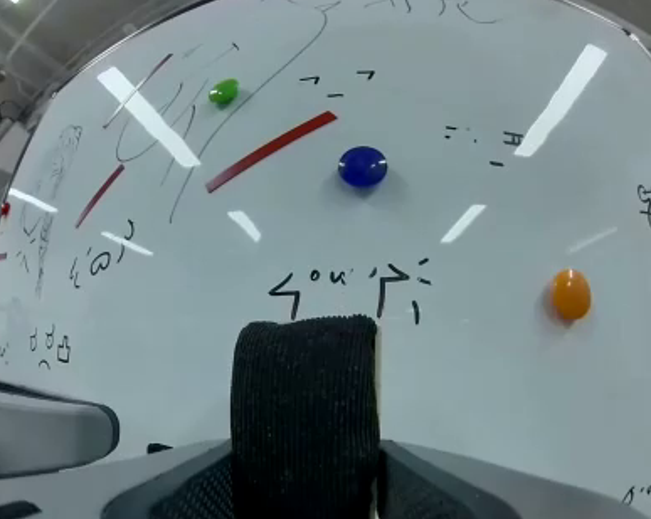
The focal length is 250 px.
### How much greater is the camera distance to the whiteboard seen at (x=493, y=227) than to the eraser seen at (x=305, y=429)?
6.5 cm.

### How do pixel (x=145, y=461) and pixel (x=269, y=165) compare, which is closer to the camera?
Pixel (x=145, y=461).

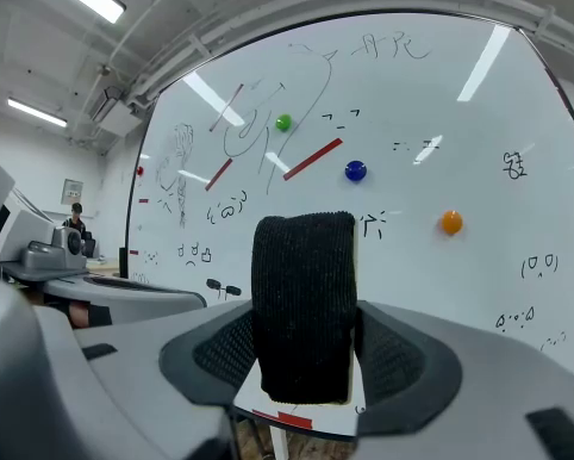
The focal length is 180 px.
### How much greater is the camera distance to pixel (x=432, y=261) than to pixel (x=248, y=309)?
8.5 cm.

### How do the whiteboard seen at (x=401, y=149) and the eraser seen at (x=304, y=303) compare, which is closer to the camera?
The eraser.

